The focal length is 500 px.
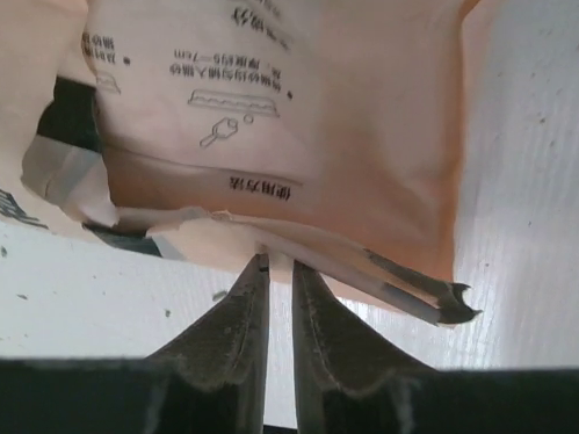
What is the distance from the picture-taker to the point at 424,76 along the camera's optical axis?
0.118 meters

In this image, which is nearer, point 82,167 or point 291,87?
point 291,87

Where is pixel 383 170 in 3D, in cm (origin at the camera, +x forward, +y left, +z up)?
(13.5, -2.5, 1.3)

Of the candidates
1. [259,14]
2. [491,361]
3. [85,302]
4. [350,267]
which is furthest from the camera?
[85,302]

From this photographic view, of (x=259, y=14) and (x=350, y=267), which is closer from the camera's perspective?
(x=259, y=14)

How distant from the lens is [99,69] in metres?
0.129

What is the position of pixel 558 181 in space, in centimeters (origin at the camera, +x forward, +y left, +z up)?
(13.0, -7.0, 0.9)

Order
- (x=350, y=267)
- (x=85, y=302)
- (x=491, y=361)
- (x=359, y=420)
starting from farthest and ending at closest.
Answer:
(x=85, y=302)
(x=491, y=361)
(x=350, y=267)
(x=359, y=420)

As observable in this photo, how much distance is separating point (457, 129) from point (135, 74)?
84 millimetres

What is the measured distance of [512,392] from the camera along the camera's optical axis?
0.033 meters

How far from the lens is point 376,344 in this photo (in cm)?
8.5

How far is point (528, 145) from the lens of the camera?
0.126 m

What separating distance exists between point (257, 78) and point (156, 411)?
105 millimetres

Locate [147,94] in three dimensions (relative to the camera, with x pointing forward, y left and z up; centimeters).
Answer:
(13.2, 3.8, 3.3)

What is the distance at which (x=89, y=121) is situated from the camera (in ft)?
0.461

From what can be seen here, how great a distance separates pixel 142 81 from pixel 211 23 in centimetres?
2.6

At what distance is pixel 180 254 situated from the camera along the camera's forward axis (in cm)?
16.2

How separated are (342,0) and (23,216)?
0.420ft

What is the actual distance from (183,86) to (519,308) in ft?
0.398

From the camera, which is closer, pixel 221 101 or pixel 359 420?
pixel 359 420

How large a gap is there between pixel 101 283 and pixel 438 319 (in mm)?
124

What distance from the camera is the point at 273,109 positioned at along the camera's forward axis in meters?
0.130

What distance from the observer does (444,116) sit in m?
0.123
